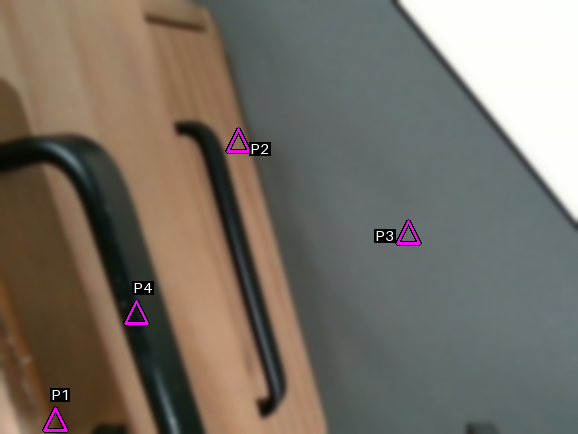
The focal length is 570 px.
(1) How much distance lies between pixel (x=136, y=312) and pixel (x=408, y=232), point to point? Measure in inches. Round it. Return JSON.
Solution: {"answer_in": 11}
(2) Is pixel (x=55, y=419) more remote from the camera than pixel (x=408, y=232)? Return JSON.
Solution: {"answer": false}
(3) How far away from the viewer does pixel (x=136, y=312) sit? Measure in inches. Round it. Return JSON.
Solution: {"answer_in": 6}
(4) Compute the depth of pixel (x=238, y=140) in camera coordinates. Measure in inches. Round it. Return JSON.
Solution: {"answer_in": 16}
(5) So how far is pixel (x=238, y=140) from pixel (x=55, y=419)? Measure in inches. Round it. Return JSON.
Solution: {"answer_in": 11}
